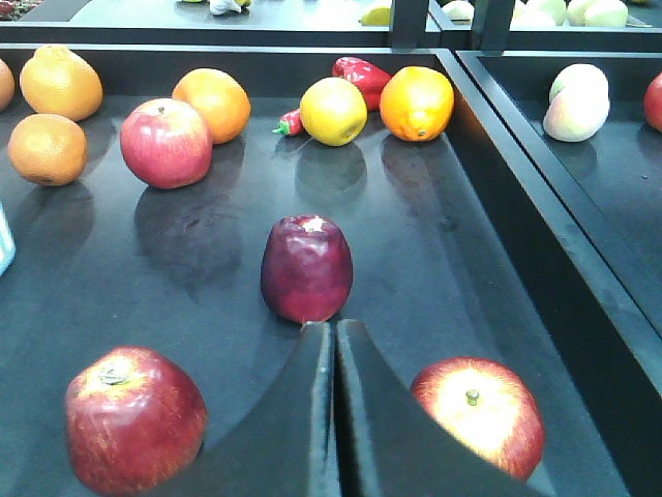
After mirroring the image horizontally, which of the two has the smaller x coordinate, the dark red apple located at (305, 268) or the red-yellow apple located at (478, 413)?
A) the red-yellow apple B) the dark red apple
A) the red-yellow apple

Which side of the red-yellow apple located at (478, 413), right or left, should a spoon go if it must sit between the red-yellow apple located at (478, 413) and the dark red apple located at (305, 268) in the picture?
A) left B) right
A) left

